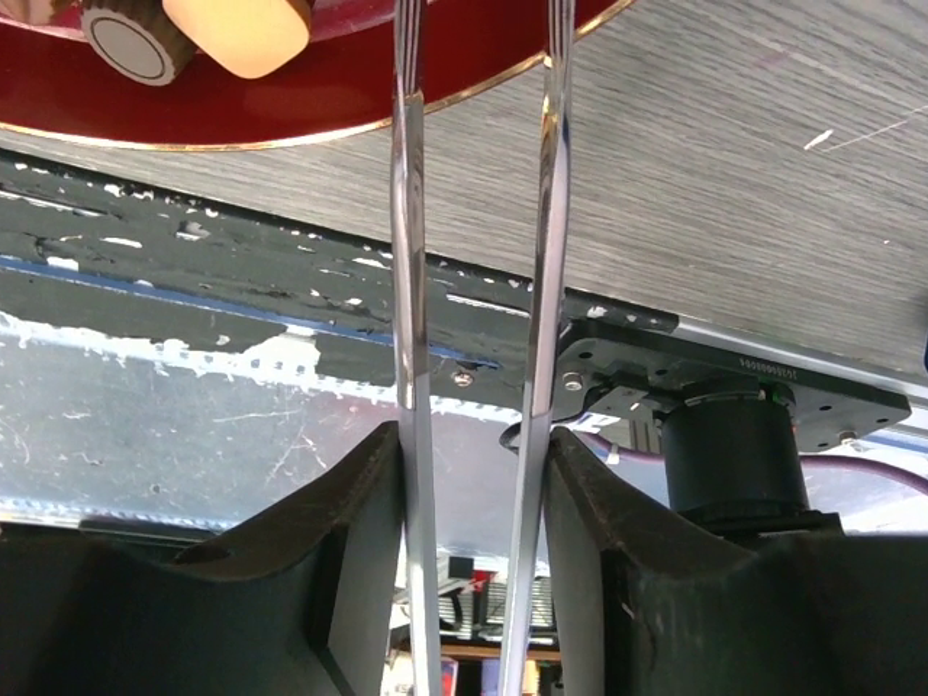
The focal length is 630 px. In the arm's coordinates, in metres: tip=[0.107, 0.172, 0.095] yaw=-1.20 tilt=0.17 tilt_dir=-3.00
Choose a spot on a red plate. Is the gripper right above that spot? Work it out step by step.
Red plate: pixel (2, 73)
Where the gripper would land: (484, 162)
Gap right in the picture ~ -0.117 m
Gap up in the picture ~ 0.042 m
Picture right, in the arm's axes = (cos(yaw), sin(yaw)) = (cos(-1.20), sin(-1.20)) = (0.362, -0.932)
Picture up, in the arm's axes = (-sin(yaw), cos(yaw)) = (0.932, 0.362)
Move = gap right * picture right + gap up * picture up = -0.117 * (0.362, -0.932) + 0.042 * (0.932, 0.362) = (-0.003, 0.124) m
Target = tip + move = (0.107, 0.172) + (-0.003, 0.124) = (0.104, 0.296) m
Length of the move = sqrt((-0.003)**2 + 0.124**2) = 0.124 m
Lined up (within 0.02 m)? 0.124 >= 0.02, so no
